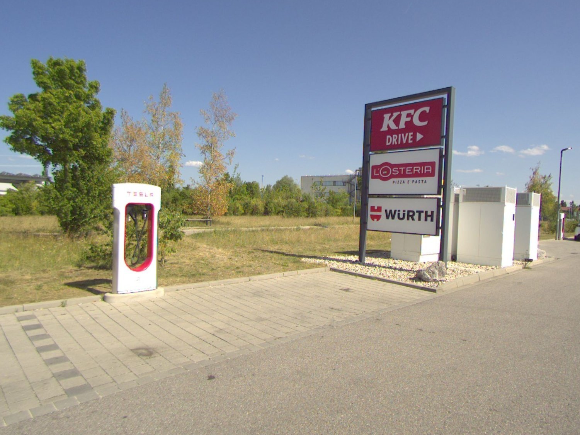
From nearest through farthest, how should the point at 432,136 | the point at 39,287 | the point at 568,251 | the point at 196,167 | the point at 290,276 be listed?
the point at 39,287 → the point at 290,276 → the point at 432,136 → the point at 568,251 → the point at 196,167

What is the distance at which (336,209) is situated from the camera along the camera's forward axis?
5401 centimetres

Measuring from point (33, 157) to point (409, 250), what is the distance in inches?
440

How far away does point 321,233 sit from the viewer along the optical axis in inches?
799

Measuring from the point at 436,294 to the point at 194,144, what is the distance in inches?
868

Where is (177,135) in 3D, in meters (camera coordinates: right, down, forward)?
(-8.07, -5.61, 26.96)

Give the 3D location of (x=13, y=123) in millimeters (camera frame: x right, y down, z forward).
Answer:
(-7323, -2383, 9803)

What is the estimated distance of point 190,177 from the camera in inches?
1058

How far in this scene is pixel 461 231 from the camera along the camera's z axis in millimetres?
11876

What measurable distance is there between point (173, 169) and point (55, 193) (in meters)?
16.7

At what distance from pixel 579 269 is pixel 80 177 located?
15.0 m

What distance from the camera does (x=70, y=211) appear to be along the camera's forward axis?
11048mm

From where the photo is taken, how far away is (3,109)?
32.9 feet

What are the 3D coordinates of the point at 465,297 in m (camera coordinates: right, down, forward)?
(3.29, 1.45, 7.30)

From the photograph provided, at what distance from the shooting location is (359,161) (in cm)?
1062

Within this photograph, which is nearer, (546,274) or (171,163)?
(546,274)

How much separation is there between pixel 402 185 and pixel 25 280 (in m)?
8.60

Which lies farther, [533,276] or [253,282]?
[533,276]

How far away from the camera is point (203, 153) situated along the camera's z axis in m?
27.1

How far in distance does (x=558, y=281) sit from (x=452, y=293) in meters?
3.56

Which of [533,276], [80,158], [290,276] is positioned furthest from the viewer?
[80,158]

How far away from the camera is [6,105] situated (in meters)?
10.2

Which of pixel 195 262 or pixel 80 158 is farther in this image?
pixel 80 158
